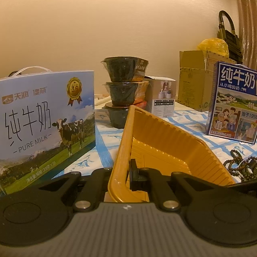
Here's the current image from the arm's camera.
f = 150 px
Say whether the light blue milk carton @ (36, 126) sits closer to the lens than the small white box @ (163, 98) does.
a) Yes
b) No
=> a
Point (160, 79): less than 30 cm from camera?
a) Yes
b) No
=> b
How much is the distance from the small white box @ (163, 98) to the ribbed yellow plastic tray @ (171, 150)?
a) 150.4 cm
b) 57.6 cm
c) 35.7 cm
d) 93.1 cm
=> c
